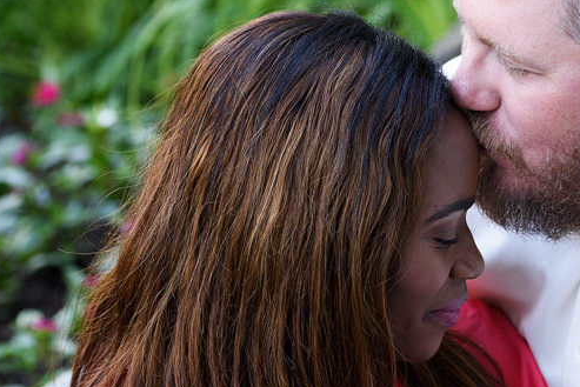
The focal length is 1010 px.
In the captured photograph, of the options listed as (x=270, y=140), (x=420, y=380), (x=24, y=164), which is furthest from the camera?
(x=24, y=164)

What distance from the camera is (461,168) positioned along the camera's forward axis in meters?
1.51

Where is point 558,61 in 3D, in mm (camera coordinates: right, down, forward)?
(417, -205, 1554)

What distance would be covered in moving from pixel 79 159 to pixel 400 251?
1.83 metres

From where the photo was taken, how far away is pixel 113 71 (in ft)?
12.0

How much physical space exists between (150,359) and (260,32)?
0.50 meters

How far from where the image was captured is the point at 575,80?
156cm

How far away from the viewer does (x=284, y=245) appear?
55.0 inches

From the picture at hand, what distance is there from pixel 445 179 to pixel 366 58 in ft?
0.70

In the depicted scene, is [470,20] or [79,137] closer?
[470,20]

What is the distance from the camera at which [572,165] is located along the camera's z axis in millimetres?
1617

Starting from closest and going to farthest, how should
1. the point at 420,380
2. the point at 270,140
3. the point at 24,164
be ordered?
the point at 270,140 < the point at 420,380 < the point at 24,164

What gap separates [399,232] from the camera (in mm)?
1425

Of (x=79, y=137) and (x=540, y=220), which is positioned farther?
(x=79, y=137)

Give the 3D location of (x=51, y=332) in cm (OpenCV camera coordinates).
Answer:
(-57, 33, 245)

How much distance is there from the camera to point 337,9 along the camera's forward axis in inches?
63.8

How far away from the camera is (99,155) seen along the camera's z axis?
9.77 feet

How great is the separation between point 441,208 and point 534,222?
29 centimetres

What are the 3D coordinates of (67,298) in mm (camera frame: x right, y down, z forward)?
(-620, 292, 2856)

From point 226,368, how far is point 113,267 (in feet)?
1.00

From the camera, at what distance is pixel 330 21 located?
150cm

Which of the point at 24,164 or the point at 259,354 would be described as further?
the point at 24,164

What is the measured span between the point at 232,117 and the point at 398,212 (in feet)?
0.88
